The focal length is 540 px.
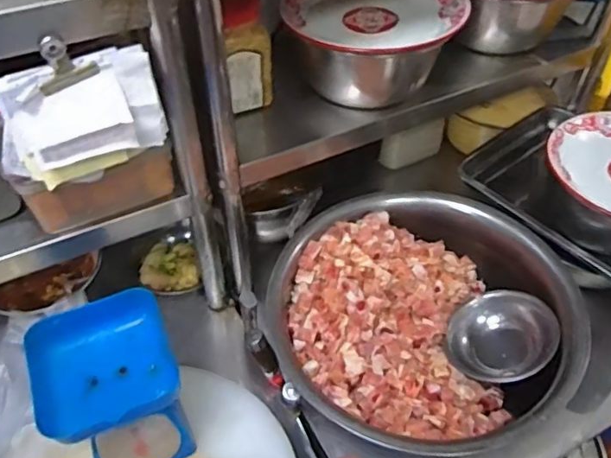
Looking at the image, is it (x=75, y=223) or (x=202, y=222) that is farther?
(x=202, y=222)

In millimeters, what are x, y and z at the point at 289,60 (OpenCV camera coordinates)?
(-26, -284, 946)

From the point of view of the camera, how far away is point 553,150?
0.922m

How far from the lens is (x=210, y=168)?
2.514 feet

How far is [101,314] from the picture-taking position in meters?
0.656

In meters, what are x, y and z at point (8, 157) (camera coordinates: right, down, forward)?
(-0.318, -0.075, 0.589)

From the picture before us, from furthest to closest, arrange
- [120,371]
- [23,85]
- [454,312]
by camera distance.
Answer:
[454,312]
[120,371]
[23,85]

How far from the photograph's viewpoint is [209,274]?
35.78 inches

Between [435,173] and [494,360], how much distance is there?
511mm

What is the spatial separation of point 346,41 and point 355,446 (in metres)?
0.604

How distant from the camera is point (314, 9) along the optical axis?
905mm

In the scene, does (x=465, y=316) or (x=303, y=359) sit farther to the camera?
(x=465, y=316)

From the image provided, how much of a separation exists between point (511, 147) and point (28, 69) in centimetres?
87.6

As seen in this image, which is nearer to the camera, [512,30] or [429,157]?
[512,30]

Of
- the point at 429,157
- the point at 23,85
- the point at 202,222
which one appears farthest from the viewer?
the point at 429,157

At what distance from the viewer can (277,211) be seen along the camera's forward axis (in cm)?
101.6

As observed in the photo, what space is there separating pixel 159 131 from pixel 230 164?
0.153 metres

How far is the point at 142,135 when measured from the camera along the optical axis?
2.086ft

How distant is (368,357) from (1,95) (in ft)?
1.774

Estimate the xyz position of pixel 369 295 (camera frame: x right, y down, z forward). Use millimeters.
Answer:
(96, 101, 805)

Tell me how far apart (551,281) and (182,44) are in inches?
24.16

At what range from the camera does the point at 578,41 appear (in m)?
1.063

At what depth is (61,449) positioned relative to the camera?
718mm
